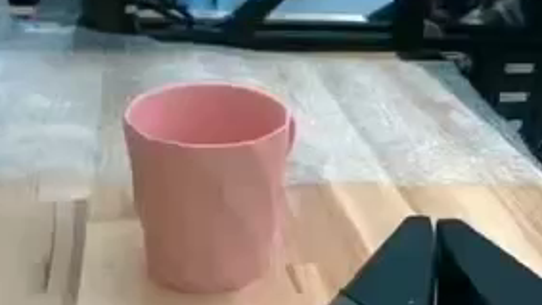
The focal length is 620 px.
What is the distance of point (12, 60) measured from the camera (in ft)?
2.175

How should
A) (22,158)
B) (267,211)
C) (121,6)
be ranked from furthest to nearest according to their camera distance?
(121,6) → (22,158) → (267,211)

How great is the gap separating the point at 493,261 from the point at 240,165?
0.247 metres

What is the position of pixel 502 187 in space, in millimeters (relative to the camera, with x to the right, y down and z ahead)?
(180, 27, 462)

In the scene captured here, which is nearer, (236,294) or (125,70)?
(236,294)

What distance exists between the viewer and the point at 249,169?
0.329m

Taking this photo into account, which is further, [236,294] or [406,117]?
[406,117]

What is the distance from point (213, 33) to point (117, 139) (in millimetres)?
291

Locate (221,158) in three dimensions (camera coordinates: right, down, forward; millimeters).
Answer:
(-23, 3, 320)

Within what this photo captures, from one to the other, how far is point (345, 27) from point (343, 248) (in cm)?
47.5

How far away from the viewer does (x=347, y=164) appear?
497 millimetres

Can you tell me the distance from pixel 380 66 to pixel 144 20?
0.922ft

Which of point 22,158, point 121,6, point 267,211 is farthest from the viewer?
point 121,6

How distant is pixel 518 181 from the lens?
0.473 meters

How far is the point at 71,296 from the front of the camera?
35.1cm

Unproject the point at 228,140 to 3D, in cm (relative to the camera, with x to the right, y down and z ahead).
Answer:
(-2.3, -0.7, 38.4)

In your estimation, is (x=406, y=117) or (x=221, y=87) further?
(x=406, y=117)

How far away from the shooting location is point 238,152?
0.321 meters

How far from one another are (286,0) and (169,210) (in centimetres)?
57.2

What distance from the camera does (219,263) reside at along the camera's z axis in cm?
35.0

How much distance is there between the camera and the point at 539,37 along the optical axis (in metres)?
0.807

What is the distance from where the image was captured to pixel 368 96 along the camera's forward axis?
2.074 ft

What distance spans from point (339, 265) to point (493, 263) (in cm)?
29.8
